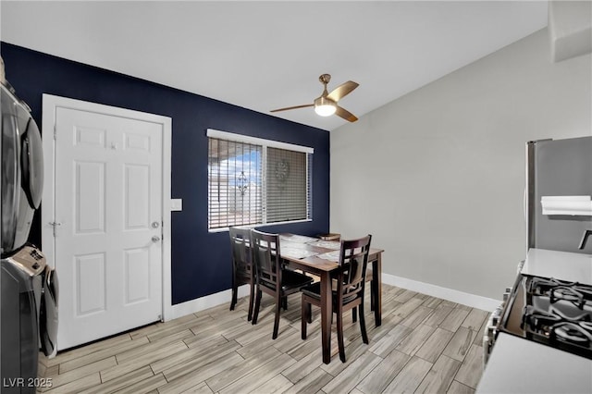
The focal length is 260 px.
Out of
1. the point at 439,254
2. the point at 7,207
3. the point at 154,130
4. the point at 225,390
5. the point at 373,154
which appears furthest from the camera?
the point at 373,154

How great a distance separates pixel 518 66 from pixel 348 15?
6.67 ft

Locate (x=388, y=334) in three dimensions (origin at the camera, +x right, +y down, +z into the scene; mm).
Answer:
(867, 1294, 2414)

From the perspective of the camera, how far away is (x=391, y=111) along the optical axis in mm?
3660

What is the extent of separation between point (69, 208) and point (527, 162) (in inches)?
140

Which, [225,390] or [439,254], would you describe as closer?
[225,390]

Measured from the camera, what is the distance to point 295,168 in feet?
13.4

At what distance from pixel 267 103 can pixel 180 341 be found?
8.98 feet

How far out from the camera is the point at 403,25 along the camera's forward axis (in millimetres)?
2230

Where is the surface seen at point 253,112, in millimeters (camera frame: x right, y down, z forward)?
(-561, -1127, 3414)

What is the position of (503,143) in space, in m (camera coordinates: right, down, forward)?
(2.25, -0.58, 2.78)

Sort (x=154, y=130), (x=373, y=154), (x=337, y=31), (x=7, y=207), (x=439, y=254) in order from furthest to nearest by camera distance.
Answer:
1. (x=373, y=154)
2. (x=439, y=254)
3. (x=154, y=130)
4. (x=337, y=31)
5. (x=7, y=207)

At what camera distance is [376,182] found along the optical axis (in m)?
3.84

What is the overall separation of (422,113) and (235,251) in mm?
2932

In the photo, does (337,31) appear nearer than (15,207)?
No

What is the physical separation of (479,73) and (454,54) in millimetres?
441

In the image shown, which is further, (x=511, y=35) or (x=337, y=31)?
(x=511, y=35)

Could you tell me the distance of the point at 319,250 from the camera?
8.43ft

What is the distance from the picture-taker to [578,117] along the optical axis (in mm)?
2385

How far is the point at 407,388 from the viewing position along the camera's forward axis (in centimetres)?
174

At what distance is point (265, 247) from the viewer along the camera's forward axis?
7.68 feet

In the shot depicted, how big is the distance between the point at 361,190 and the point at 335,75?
1832mm

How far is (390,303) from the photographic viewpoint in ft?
10.1
